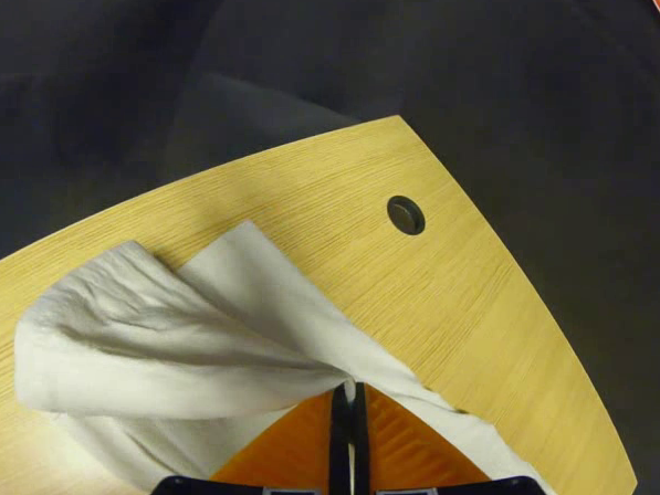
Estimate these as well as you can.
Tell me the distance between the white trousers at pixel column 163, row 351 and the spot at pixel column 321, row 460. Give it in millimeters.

approximately 175 millimeters

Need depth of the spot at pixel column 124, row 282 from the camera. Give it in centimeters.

approximately 23.7 centimeters

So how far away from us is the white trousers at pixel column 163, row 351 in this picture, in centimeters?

approximately 21.7 centimeters

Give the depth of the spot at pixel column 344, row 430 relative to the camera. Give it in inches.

approximately 4.1 inches

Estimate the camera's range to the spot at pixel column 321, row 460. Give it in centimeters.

approximately 8.5 centimeters

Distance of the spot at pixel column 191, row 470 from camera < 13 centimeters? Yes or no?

no

